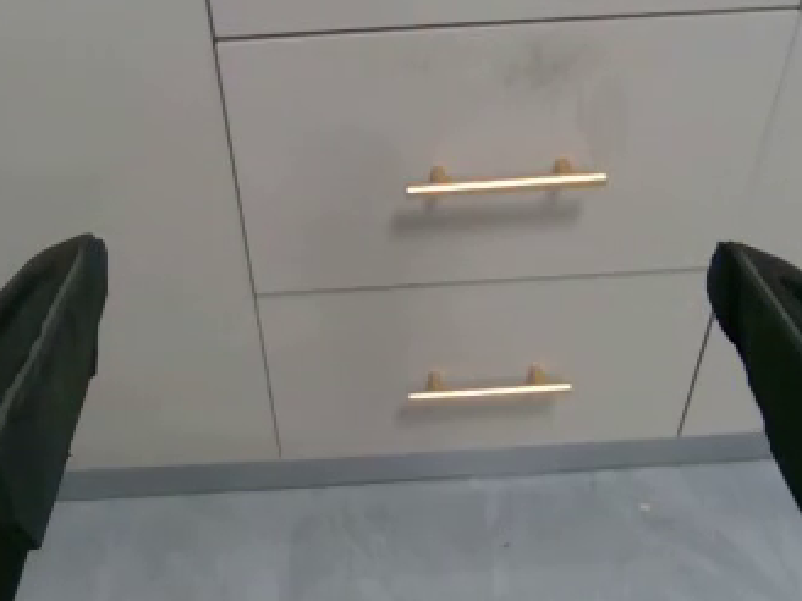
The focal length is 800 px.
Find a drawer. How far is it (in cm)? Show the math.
Position in the image: (634, 98)
Endpoints: (239, 167), (759, 137)
Size in pixels = √((759 − 239)² + (167 − 137)²) = 521 px
Physical size ≈ 42.4 cm
Depth = focal length × physical size ÷ size in pixels = 800 × 42.4 ÷ 521 = 65.1 cm
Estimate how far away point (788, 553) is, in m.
0.801
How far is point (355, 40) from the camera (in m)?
0.582
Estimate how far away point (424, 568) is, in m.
0.804
